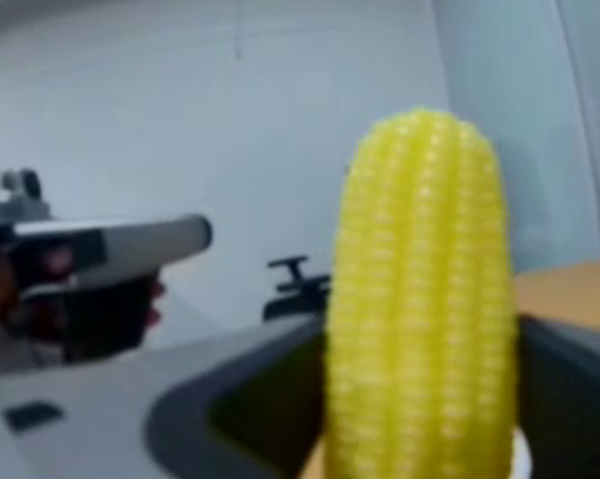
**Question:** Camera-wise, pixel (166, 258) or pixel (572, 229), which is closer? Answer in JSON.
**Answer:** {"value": "pixel (166, 258)"}

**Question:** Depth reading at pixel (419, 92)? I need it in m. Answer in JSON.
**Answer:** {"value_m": 2.02}

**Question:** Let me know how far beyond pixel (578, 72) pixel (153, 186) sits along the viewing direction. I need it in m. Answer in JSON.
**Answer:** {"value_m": 1.58}

